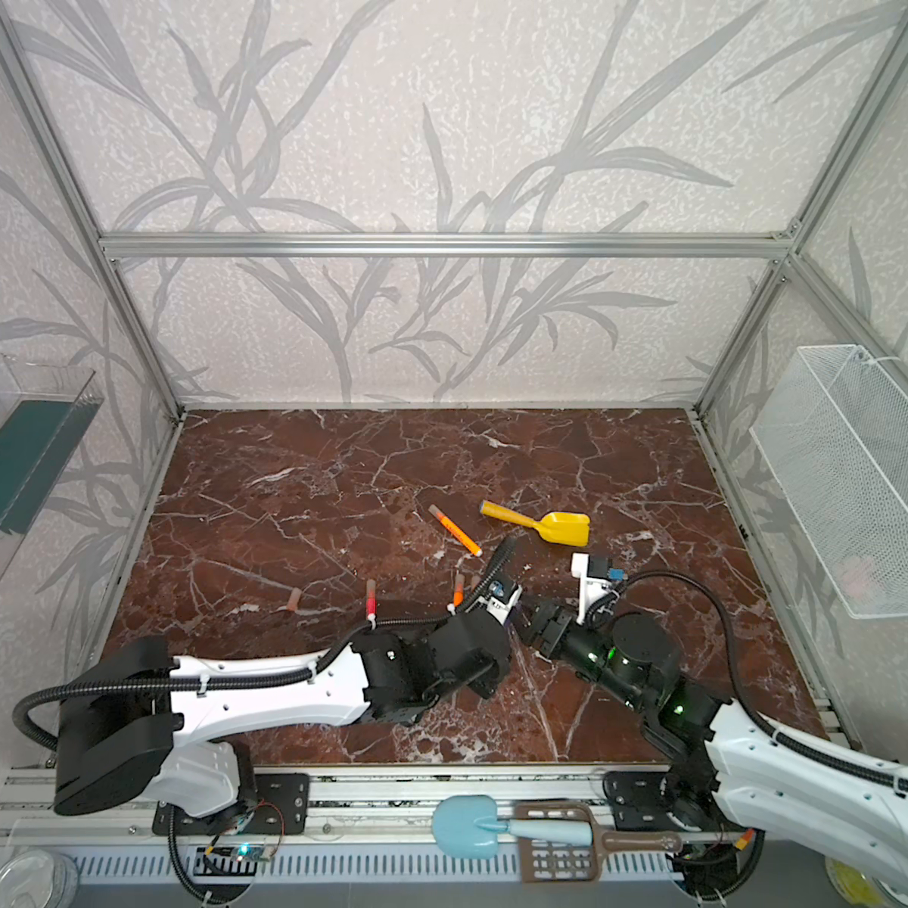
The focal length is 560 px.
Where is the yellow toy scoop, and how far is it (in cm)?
(561, 527), 103.5 cm
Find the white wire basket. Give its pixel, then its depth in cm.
(892, 516), 64.6 cm
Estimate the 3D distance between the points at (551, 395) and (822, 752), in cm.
86.2
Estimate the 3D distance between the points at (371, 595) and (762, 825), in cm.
58.7
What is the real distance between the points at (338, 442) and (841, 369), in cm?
88.2
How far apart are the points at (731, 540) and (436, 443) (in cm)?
58.6
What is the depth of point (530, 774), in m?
0.79
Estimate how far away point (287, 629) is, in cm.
91.6
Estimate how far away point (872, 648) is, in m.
0.83
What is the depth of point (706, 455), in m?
1.17
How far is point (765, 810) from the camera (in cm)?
58.3
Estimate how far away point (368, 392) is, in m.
1.26
